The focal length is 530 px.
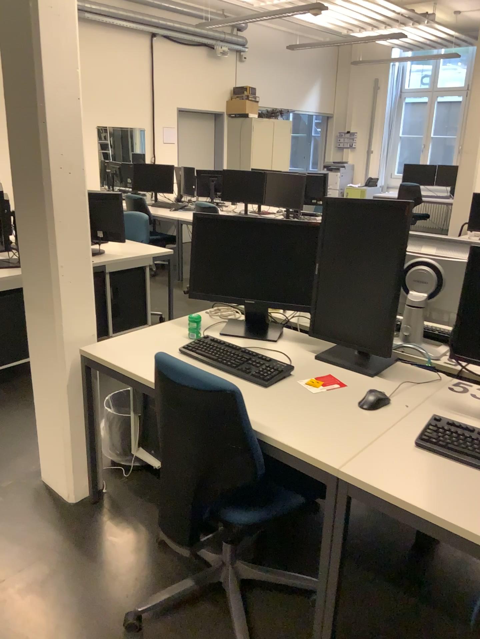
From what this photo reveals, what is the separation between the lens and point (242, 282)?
7.41 feet

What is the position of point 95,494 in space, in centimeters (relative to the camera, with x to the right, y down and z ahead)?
(-64, 81, 237)

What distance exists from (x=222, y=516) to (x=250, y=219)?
3.83 ft

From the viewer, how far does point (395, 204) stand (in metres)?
1.89

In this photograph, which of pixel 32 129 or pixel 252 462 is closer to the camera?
pixel 252 462

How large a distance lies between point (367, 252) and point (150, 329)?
99 cm

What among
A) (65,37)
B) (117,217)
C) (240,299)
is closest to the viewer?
(65,37)

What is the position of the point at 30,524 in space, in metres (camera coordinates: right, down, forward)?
(-0.86, 0.87, 2.19)

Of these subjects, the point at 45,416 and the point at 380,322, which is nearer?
the point at 380,322

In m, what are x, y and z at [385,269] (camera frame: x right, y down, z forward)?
(0.52, -0.15, 1.89)

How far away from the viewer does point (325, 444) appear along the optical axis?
4.92 ft

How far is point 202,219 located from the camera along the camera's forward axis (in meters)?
2.29

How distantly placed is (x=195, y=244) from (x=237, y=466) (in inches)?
43.6

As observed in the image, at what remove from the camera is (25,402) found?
320cm

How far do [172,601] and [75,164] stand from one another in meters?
1.61

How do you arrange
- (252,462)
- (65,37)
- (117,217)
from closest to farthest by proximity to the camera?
(252,462) < (65,37) < (117,217)

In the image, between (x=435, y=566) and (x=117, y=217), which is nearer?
(x=435, y=566)

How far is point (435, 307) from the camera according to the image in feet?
7.19

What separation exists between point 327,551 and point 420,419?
0.49m

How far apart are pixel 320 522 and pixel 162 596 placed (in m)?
0.62

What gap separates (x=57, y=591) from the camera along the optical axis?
1.87m

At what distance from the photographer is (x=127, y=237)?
4.31 metres

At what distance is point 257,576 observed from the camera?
1.79 m
